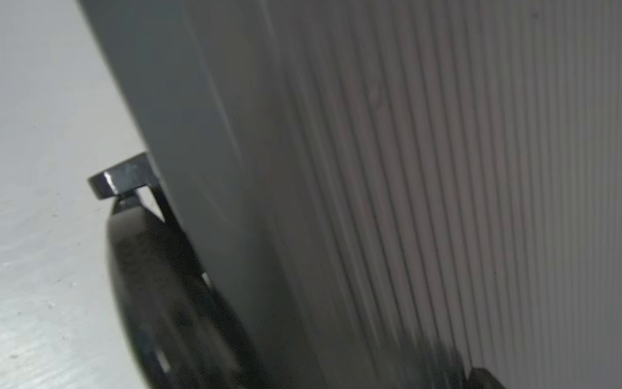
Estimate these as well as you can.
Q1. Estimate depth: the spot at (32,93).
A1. It's 123 millimetres away.

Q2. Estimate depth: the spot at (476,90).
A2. It's 79 millimetres away.

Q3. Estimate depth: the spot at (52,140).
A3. It's 128 millimetres away.

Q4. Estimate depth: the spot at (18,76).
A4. It's 121 millimetres away.

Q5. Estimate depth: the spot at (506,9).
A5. It's 78 millimetres away.

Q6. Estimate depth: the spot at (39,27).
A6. It's 121 millimetres away.

